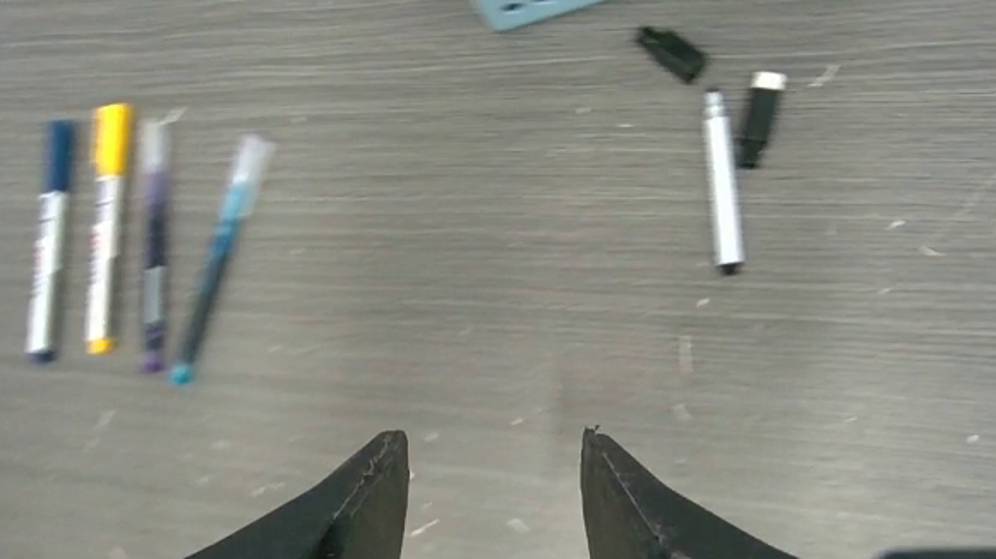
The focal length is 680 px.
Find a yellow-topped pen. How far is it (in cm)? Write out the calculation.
Position in the image: (114, 120)
Edge pixels: (93, 354), (114, 104)
Apparent size = sqrt((114 - 93)^2 + (354 - 104)^2) = 251 px
Real size ≈ 14.1 cm
Distance = focal length * real size / apparent size = 680 * 14.1 / 251 = 38.2 cm
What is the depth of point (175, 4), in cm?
37.8
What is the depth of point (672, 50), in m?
0.301
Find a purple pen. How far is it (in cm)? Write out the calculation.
Position in the image: (155, 129)
Edge pixels: (155, 120), (155, 371)
Apparent size = 371 - 120 = 251 px
Real size ≈ 14.1 cm
Distance = focal length * real size / apparent size = 680 * 14.1 / 251 = 38.2 cm
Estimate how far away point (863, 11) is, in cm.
29.3
